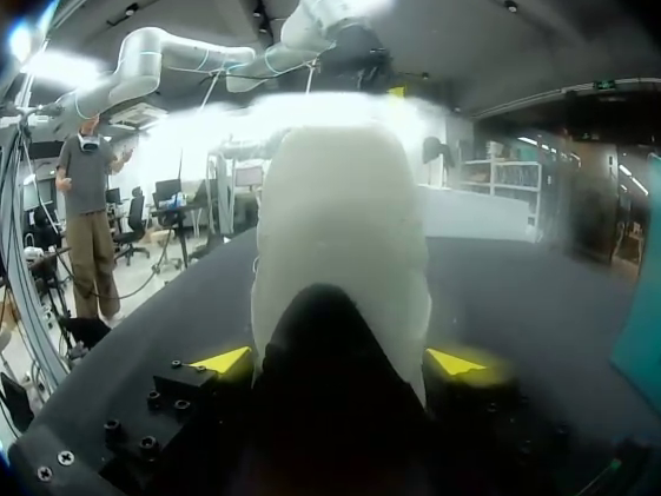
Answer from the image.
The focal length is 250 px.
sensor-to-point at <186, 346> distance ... 142 millimetres
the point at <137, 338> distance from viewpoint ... 143 millimetres
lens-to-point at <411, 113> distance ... 4310 millimetres
